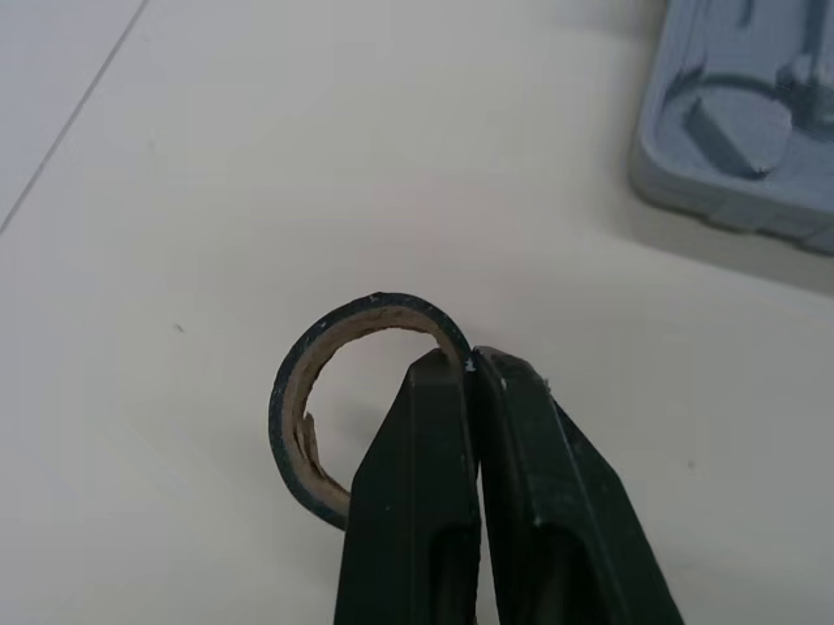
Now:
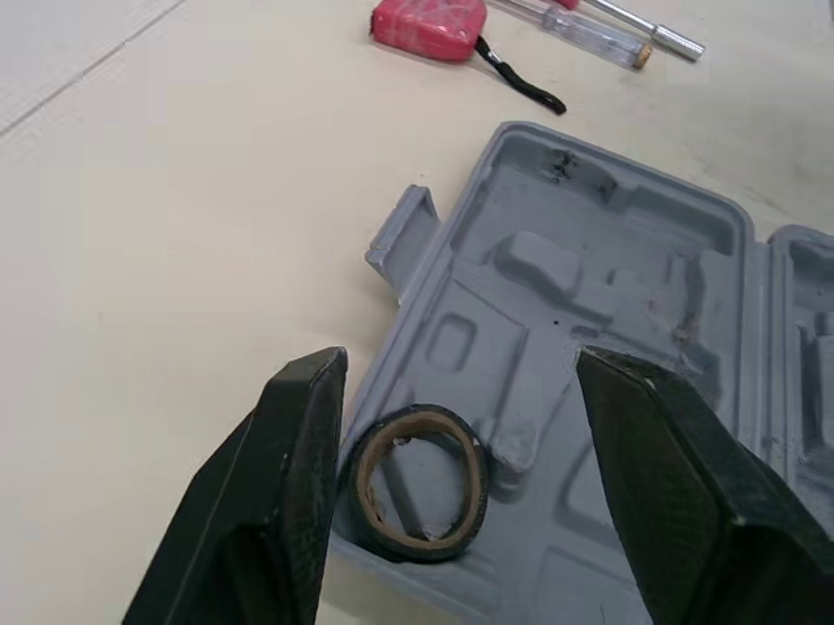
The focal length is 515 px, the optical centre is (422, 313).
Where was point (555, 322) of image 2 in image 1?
out of view
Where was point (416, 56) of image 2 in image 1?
out of view
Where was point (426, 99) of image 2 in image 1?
out of view
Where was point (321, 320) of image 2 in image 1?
[570, 23]
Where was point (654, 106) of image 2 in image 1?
out of view
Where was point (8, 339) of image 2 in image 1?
[290, 84]
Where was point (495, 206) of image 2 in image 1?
out of view
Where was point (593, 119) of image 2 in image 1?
out of view
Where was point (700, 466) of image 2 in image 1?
on the gripper
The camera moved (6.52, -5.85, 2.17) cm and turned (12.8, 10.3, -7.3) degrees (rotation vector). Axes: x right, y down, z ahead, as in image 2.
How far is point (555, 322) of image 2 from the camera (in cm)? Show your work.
Match in image 1: out of view, so can't triangulate
Depth by eye ≈ 18.9 cm
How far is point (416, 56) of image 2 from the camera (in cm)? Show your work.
Match in image 1: out of view, so can't triangulate
Depth by eye ≈ 29.0 cm
